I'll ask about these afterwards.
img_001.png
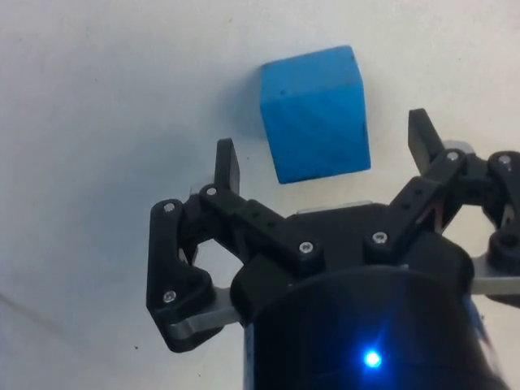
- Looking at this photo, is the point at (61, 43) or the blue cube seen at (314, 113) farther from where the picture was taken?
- the point at (61, 43)
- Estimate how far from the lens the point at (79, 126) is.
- roughly 0.305m
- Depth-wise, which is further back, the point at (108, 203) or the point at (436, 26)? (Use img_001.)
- the point at (108, 203)
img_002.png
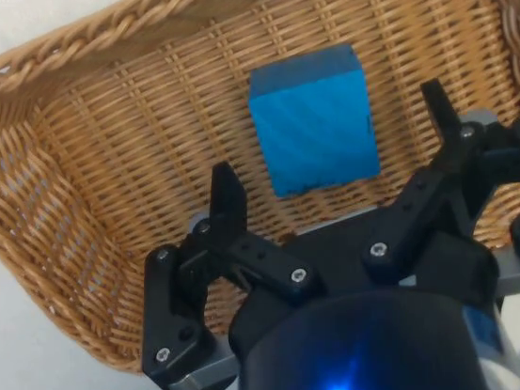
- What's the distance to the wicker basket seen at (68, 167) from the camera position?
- roughly 0.321m
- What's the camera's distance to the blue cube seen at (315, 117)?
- roughly 0.250m
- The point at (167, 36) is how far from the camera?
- roughly 0.272m
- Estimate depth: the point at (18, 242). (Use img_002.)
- roughly 0.293m
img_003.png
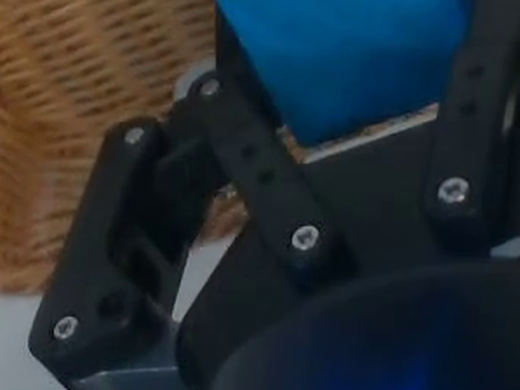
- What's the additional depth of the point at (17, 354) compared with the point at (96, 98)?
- roughly 0.084m
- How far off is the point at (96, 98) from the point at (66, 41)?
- roughly 0.025m
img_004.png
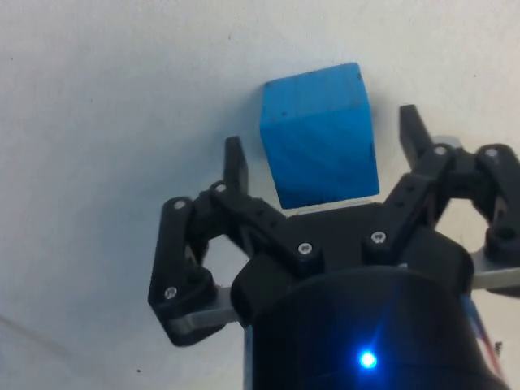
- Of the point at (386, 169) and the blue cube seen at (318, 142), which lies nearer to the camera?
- the blue cube seen at (318, 142)
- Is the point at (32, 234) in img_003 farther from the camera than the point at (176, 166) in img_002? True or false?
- true
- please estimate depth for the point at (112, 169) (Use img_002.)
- roughly 0.321m
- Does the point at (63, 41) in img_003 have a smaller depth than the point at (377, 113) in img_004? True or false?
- false
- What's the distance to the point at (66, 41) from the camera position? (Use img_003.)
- roughly 0.364m
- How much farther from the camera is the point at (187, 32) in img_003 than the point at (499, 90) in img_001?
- 0.083m
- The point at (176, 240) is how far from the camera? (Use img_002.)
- roughly 0.341m
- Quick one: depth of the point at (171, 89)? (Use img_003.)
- roughly 0.376m
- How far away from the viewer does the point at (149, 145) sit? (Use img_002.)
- roughly 0.314m
